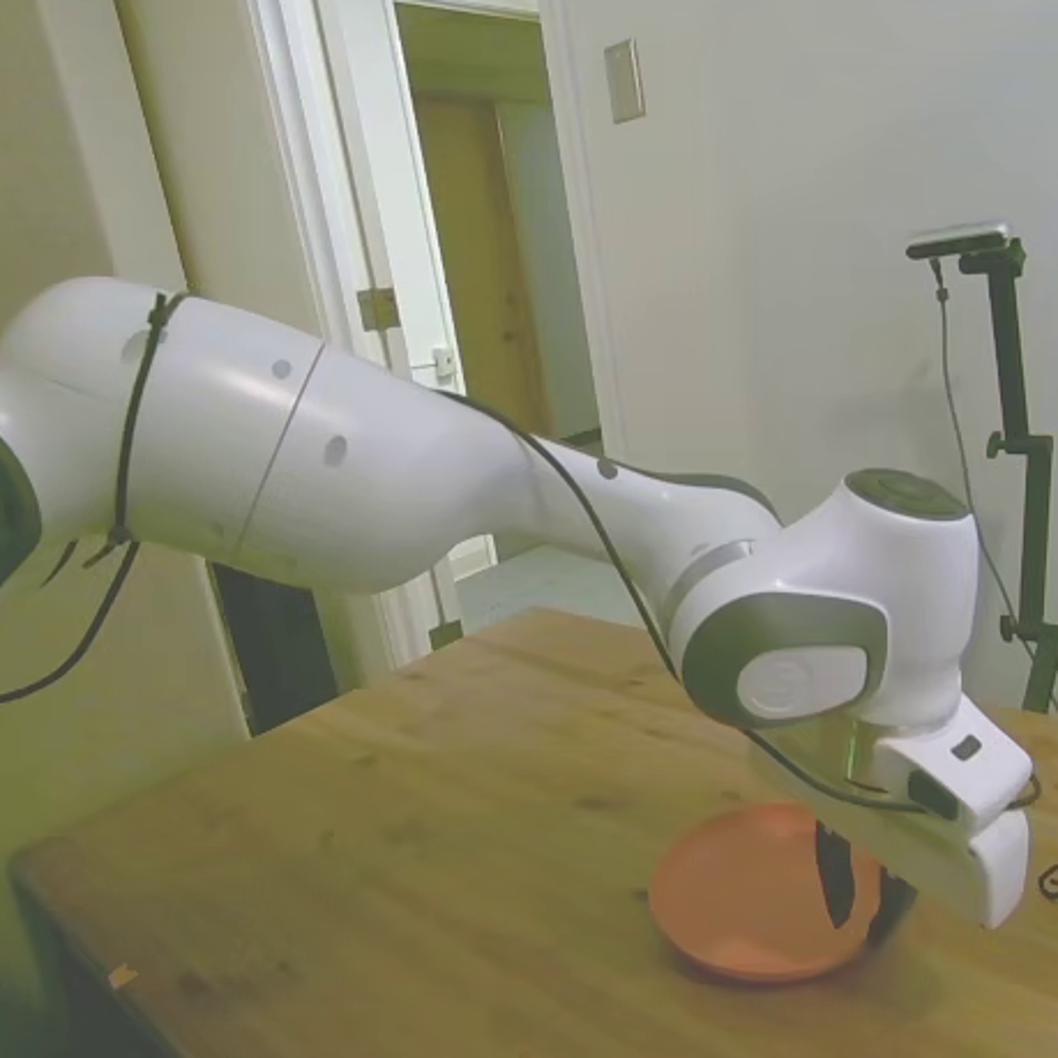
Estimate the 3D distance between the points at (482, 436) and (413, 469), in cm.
6.4
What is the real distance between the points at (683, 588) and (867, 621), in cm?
9.7
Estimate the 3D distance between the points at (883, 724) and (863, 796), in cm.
8.6
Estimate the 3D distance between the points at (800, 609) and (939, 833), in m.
0.18
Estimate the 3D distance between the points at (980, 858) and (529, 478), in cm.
32.5
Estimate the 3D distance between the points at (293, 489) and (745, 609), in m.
0.22
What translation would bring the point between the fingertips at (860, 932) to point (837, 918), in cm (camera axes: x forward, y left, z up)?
-0.3, 1.7, 1.1
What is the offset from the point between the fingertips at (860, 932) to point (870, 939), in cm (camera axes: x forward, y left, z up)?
-2.3, -0.1, 0.6
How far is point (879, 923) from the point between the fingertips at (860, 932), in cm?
4.3
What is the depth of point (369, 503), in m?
0.37
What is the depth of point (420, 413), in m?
0.40
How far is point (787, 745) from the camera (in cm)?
61.2
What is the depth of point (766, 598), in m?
0.45
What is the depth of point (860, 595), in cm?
46.5
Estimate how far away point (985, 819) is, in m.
0.48
